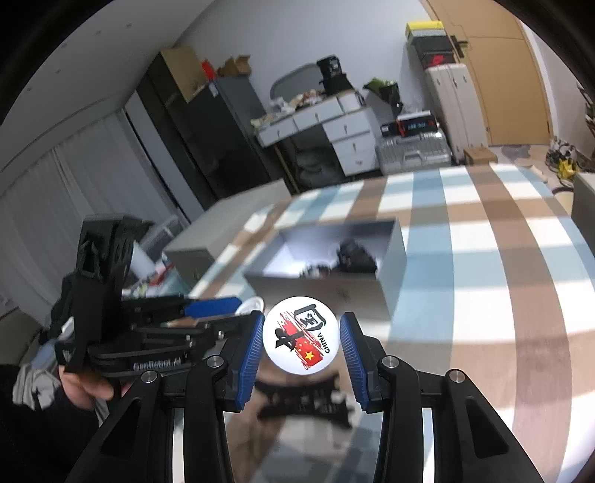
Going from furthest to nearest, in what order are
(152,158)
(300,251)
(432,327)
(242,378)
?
(152,158) → (300,251) → (432,327) → (242,378)

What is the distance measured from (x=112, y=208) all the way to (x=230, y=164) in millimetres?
2079

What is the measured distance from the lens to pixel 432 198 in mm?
355

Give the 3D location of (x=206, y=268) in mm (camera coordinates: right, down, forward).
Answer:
(-275, 29, 608)

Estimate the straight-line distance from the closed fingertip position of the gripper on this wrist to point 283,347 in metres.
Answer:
0.024

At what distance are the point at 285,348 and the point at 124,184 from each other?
376.8 cm

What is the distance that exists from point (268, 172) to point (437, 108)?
1.574 m

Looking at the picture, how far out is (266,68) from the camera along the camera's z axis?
1677 millimetres

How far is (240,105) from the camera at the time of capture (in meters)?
1.738

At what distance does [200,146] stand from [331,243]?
2518 millimetres

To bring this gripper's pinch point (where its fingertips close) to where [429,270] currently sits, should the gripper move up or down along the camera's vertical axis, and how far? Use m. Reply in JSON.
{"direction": "up", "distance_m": 0.022}

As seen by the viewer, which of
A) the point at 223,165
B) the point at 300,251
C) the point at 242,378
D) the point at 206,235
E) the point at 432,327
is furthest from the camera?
the point at 223,165

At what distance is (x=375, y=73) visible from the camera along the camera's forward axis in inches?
54.92

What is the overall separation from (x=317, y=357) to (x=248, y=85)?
100.51 inches

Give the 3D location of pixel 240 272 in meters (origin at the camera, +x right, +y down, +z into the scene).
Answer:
(-0.126, 0.028, 0.438)

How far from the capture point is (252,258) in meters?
0.467

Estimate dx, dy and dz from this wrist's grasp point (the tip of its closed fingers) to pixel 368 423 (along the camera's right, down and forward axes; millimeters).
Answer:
(50, 95, 13)

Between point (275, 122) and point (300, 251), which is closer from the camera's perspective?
point (300, 251)

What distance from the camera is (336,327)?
4.71 inches

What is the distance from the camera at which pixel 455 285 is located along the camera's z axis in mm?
206

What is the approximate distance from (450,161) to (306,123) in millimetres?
1069

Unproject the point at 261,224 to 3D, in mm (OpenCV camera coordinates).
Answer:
(-113, -90, 601)

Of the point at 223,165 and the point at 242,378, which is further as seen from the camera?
the point at 223,165

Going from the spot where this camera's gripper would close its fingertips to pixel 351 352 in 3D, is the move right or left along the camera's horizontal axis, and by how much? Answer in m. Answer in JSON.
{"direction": "right", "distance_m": 0.019}

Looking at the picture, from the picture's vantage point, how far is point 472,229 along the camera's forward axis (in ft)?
0.829

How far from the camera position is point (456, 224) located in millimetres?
274

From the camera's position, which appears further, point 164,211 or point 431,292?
point 164,211
